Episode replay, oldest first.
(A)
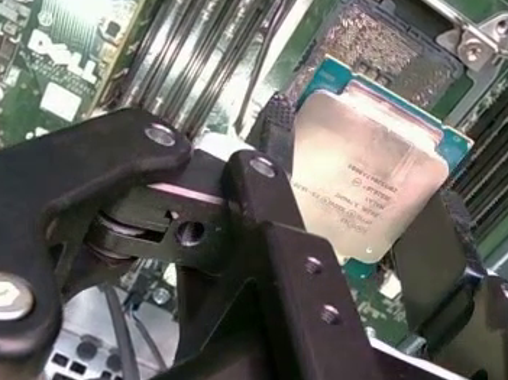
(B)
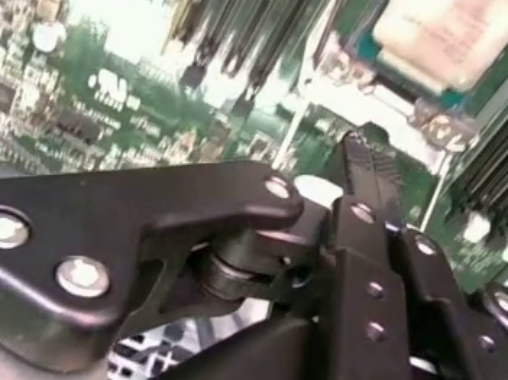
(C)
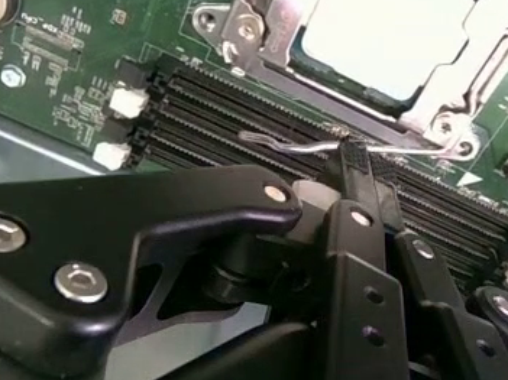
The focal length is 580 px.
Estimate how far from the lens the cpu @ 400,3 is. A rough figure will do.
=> 16 centimetres
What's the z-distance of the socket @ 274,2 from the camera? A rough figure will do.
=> 17 centimetres
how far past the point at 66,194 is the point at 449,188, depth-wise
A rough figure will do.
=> 11 centimetres
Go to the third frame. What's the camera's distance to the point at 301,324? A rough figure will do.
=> 9 centimetres
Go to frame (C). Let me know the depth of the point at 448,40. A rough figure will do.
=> 17 centimetres
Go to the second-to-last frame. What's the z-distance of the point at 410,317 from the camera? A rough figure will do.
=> 11 centimetres
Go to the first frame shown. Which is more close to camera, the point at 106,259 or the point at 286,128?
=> The point at 106,259
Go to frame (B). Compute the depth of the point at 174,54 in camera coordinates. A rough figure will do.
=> 20 centimetres
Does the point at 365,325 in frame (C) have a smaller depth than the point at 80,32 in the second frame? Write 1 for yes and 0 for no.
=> 1
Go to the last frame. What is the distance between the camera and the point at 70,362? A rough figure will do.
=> 7 centimetres
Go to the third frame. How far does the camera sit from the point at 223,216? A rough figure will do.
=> 10 centimetres
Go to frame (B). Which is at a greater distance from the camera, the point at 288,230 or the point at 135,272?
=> The point at 288,230
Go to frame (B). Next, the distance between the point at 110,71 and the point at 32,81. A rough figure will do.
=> 3 centimetres
